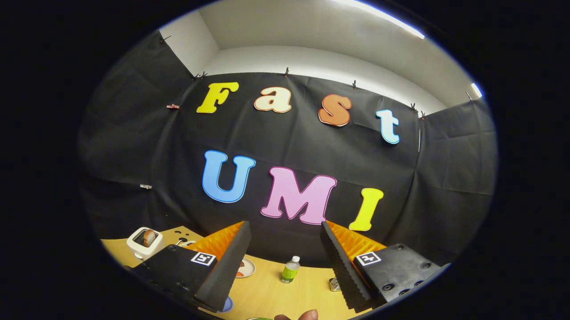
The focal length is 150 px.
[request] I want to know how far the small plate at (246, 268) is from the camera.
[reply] 528 mm
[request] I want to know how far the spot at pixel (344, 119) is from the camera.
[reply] 809 mm
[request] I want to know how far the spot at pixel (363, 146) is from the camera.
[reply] 765 mm
